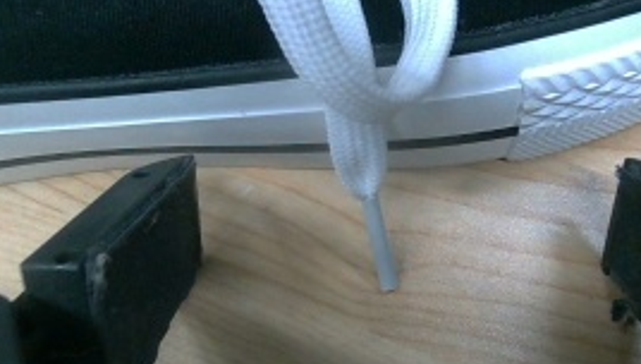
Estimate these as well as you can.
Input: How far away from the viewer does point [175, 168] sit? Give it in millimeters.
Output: approximately 93 millimeters
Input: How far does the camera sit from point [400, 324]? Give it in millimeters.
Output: approximately 98 millimeters
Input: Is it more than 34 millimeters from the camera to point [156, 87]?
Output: yes
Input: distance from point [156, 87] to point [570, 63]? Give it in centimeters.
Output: approximately 6.8 centimeters
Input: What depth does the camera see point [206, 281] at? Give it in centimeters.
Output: approximately 10.4 centimeters
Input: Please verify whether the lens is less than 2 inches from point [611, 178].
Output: no
